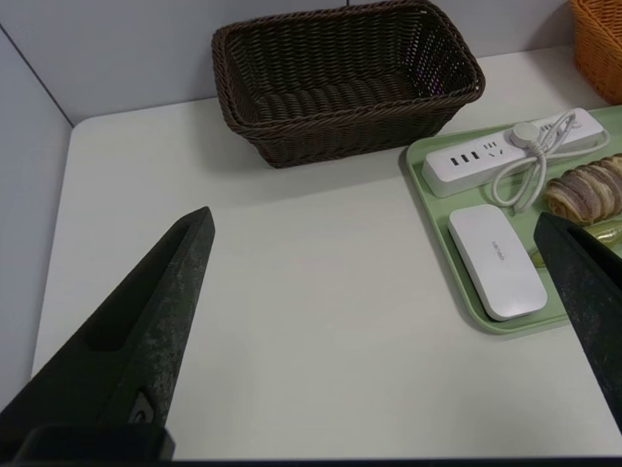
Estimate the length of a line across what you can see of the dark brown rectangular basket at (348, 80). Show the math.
Physical span ≈ 29.6 cm
Edge pixels: (219, 101), (475, 59)
Apparent span = √((475 - 219)² + (101 - 59)²) = 259 px
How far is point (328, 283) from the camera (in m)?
0.442
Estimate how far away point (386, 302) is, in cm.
42.9
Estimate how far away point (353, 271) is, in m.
0.449
